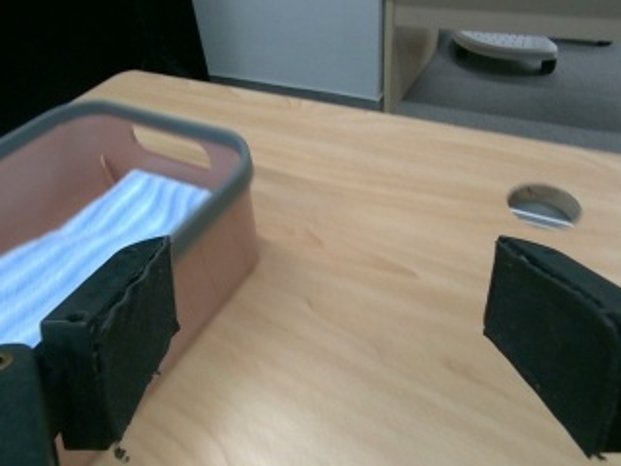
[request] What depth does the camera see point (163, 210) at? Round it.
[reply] Point (163, 210) sits about 12 inches away.
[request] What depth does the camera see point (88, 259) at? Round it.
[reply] Point (88, 259) sits about 11 inches away.
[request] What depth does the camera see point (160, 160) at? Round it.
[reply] Point (160, 160) sits about 13 inches away.
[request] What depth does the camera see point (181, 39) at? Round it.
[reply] Point (181, 39) sits about 52 inches away.
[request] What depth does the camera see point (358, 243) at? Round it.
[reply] Point (358, 243) sits about 12 inches away.
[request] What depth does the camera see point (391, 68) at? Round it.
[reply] Point (391, 68) sits about 54 inches away.
